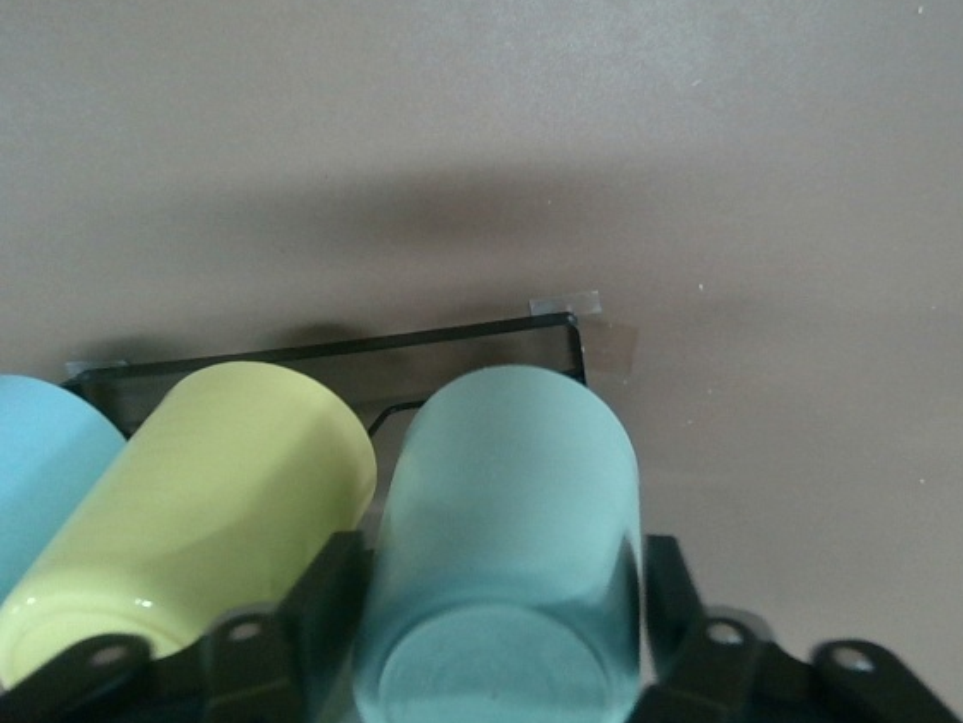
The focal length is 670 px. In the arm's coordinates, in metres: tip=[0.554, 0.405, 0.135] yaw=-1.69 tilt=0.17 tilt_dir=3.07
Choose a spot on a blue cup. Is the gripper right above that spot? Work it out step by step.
Blue cup: at (501, 624)
Going straight down, the gripper lands at: (509, 564)
Gap right in the image ≈ 0.001 m
Gap up in the image ≈ 0.020 m (measured parallel to the ground, though from here the point appears below the landing spot)
Image right, in the arm's axes = (cos(yaw), sin(yaw)) = (cos(-1.69), sin(-1.69)) = (-0.119, -0.993)
Image up, in the arm's axes = (-sin(yaw), cos(yaw)) = (0.993, -0.119)
Move = gap right * image right + gap up * image up = 0.001 * (-0.119, -0.993) + 0.020 * (0.993, -0.119) = (0.020, -0.003) m
Target = tip + move = (0.554, 0.405) + (0.020, -0.003) = (0.574, 0.402) m
Distance to move = sqrt(0.020^2 + (-0.003)^2) = 0.02022 m
Lined up (within 0.02 m)? 0.02022 >= 0.02, so no
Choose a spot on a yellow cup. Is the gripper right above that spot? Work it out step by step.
Yellow cup: at (227, 492)
Going straight down, the gripper lands at: (509, 564)
Gap right in the image ≈ -0.070 m
Gap up in the image ≈ 0.018 m
Image right, in the arm's axes = (cos(yaw), sin(yaw)) = (cos(-1.69), sin(-1.69)) = (-0.119, -0.993)
Image up, in the arm's axes = (-sin(yaw), cos(yaw)) = (0.993, -0.119)
Move = gap right * image right + gap up * image up = -0.070 * (-0.119, -0.993) + 0.018 * (0.993, -0.119) = (0.026, 0.067) m
Target = tip + move = (0.554, 0.405) + (0.026, 0.067) = (0.580, 0.472) m
Distance to move = sqrt(0.026^2 + 0.067^2) = 0.072 m
Lined up (within 0.02 m)? 0.072 >= 0.02, so no
